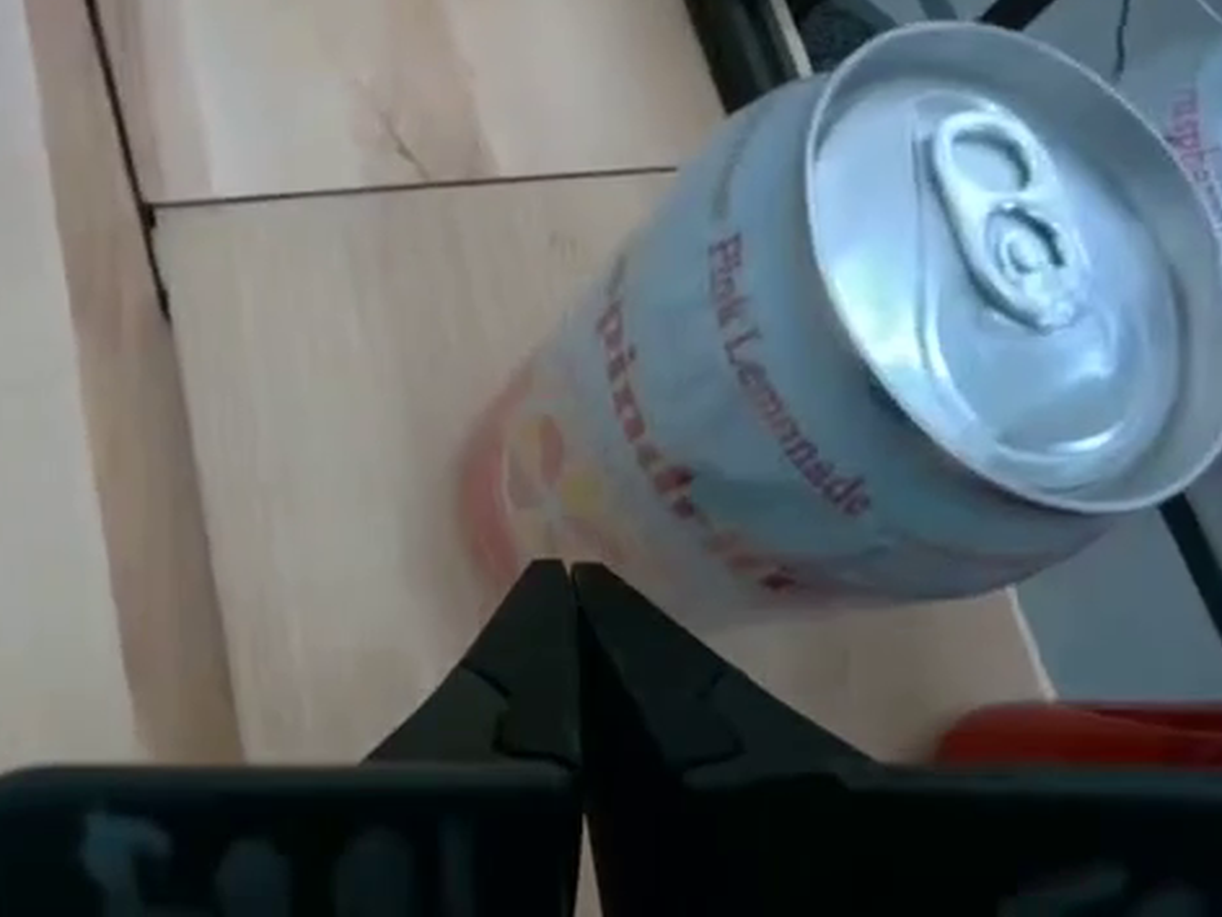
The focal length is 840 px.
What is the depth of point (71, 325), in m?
0.23
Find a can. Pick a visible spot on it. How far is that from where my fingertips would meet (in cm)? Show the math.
Where the fingertips would meet: at (569, 599), depth ~ 10.9 cm
Can: at (889, 369), depth ~ 8.8 cm
Ahead = object depth - fingertip depth = 8.8 - 10.9 = -2.1 cm
Right of the fingertips ~ 3.2 cm
Down from the fingertips ~ -2.8 cm
Distance = sqrt(ahead**2 + right**2 + down**2) = sqrt((-2.1)**2 + 3.2**2 + (-2.8)**2) = 4.7 cm
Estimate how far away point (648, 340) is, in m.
0.12
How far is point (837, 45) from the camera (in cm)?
31.8
